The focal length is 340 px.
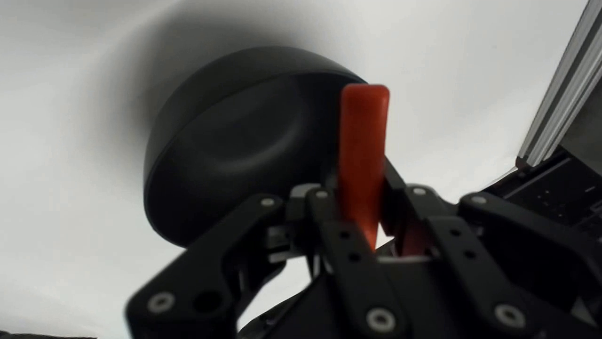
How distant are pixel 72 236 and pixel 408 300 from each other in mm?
240

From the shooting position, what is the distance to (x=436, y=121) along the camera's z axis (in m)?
0.321

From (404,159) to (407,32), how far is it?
0.145 metres

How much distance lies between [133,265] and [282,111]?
0.182 meters

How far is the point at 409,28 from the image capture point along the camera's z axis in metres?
0.230

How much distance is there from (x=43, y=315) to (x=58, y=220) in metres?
0.121

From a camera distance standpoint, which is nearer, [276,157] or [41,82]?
[41,82]

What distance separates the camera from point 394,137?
1.019ft

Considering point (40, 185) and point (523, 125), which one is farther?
point (523, 125)

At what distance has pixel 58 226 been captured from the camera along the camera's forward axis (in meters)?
0.225

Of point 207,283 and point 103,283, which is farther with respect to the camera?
point 103,283

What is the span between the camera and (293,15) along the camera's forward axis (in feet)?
0.625

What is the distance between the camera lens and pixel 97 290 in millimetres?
289

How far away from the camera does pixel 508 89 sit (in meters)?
0.334

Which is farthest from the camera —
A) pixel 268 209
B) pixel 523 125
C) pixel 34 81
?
pixel 523 125

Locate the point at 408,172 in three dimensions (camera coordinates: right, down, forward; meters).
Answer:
(0.114, 0.002, 0.372)

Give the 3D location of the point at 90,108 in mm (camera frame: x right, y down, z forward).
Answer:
(-111, -33, 179)

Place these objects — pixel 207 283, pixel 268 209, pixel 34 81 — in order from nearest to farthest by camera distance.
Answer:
pixel 207 283 < pixel 268 209 < pixel 34 81

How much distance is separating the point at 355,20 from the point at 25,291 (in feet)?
0.987

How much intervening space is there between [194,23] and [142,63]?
0.109ft

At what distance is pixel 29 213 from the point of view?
210mm

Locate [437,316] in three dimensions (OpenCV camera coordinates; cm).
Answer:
(2.9, 3.2, 7.5)

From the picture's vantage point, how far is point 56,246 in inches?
9.33
